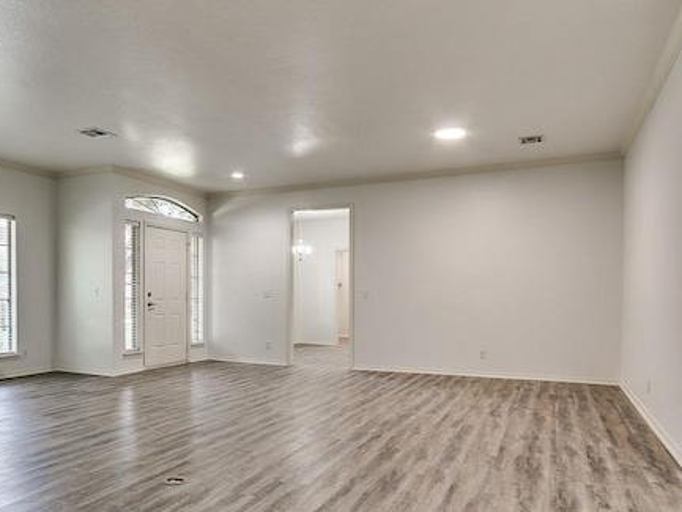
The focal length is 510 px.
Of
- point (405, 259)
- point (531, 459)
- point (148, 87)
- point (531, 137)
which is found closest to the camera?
point (531, 459)

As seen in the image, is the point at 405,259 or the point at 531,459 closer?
the point at 531,459

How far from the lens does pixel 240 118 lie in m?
4.87

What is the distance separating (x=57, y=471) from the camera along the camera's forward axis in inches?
114

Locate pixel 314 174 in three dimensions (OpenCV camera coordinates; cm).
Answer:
(-38, -111, 715)

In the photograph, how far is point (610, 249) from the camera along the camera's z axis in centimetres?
625

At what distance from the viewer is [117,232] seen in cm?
664

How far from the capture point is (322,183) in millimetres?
7654

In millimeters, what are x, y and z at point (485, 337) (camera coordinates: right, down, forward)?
(1881, 1085, 6657)

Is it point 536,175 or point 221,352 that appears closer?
point 536,175

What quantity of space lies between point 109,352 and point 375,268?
378 cm

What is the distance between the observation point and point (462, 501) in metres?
2.59

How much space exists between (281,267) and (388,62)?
4589 millimetres

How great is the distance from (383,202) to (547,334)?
2.78m

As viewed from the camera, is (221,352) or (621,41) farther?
(221,352)

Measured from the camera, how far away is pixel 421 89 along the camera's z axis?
14.0 ft

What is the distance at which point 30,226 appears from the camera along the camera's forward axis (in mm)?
6658

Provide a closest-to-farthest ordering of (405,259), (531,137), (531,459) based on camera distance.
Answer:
(531,459) → (531,137) → (405,259)

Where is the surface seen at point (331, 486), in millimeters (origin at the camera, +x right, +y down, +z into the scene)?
(-55, 1309, 2779)

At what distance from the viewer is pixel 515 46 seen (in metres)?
3.59

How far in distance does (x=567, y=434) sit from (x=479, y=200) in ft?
11.7

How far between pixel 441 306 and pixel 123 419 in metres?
4.27

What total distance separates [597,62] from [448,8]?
1437mm
